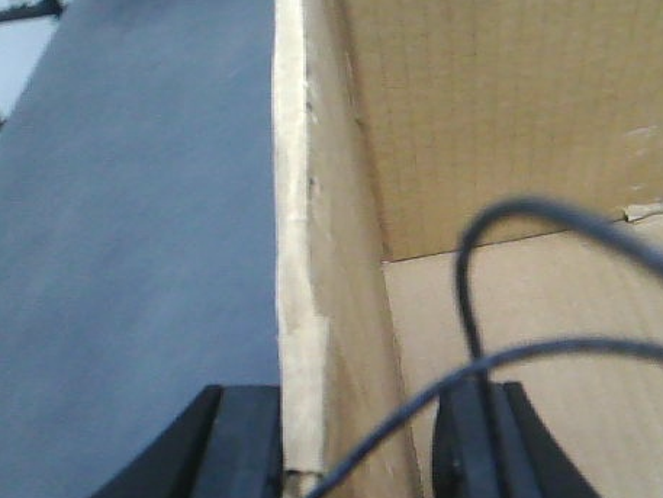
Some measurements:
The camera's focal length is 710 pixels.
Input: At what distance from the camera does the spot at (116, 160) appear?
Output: It's 74.5 cm away.
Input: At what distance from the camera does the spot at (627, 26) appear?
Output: It's 26.4 cm away.
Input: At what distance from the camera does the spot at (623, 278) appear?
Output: It's 32.8 cm away.
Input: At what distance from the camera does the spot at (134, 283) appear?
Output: It's 62.2 cm away.
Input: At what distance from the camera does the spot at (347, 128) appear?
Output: It's 21.6 cm away.
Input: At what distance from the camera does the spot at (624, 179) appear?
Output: It's 32.3 cm away.
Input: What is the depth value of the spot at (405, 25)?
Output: About 25.5 cm from the camera.
